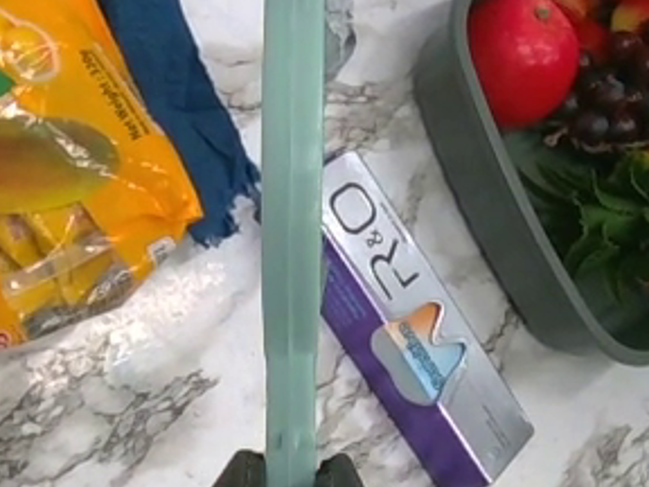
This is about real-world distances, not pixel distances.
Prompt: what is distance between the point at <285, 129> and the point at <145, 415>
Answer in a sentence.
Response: The point at <285, 129> and the point at <145, 415> sit about 11.4 inches from each other.

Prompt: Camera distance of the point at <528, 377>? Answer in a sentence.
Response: The point at <528, 377> appears at a camera distance of 21.5 inches.

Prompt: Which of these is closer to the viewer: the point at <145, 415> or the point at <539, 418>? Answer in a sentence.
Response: Out of the point at <145, 415> and the point at <539, 418>, closest to the camera is the point at <145, 415>.

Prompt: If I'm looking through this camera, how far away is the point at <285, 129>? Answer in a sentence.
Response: The depth of the point at <285, 129> is 5.6 inches.

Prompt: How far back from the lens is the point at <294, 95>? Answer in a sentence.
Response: The image puts the point at <294, 95> at a depth of 5.6 inches.

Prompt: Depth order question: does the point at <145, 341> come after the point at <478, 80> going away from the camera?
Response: no

